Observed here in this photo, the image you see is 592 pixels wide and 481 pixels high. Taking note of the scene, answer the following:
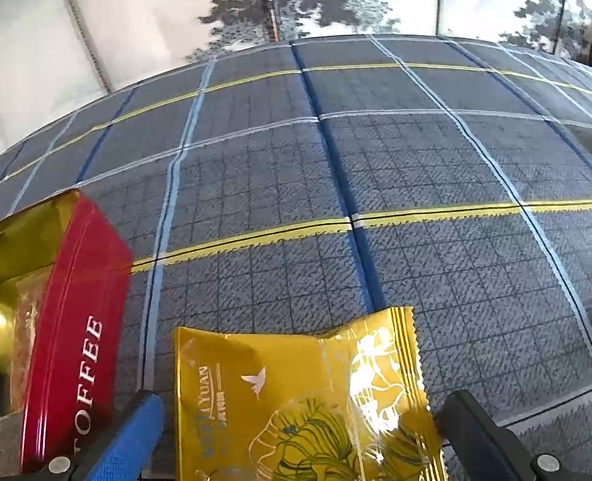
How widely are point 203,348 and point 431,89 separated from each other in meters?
0.278

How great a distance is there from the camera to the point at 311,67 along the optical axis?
0.313 m

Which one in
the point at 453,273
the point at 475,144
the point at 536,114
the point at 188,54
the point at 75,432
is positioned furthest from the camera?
the point at 188,54

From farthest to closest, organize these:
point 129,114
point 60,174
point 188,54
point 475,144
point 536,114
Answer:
point 188,54 > point 129,114 > point 60,174 > point 536,114 > point 475,144

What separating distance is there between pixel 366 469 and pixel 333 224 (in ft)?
0.372

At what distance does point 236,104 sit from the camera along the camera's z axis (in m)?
0.273

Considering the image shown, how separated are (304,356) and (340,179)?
0.369 ft

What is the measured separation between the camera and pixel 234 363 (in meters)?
0.106

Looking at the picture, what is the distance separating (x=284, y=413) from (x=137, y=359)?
0.078 meters

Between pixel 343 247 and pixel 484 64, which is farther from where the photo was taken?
pixel 484 64

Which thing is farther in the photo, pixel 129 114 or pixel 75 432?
pixel 129 114

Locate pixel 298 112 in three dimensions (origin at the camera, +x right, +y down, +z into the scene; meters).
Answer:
(0.001, -0.100, 0.246)

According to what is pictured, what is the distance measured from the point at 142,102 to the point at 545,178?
1.272 feet

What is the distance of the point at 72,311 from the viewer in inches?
4.25

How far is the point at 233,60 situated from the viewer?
365 millimetres

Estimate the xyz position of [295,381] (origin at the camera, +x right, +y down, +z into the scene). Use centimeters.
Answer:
(0.0, 4.4, 9.8)

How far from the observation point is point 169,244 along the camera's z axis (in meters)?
0.173

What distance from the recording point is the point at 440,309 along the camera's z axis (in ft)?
0.421

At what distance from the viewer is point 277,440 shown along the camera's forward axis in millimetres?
89

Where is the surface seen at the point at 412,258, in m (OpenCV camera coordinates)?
(0.054, 0.007, 0.146)

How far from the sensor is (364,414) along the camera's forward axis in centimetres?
9.4

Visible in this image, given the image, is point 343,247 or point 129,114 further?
point 129,114

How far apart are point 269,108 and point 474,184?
16.7 cm
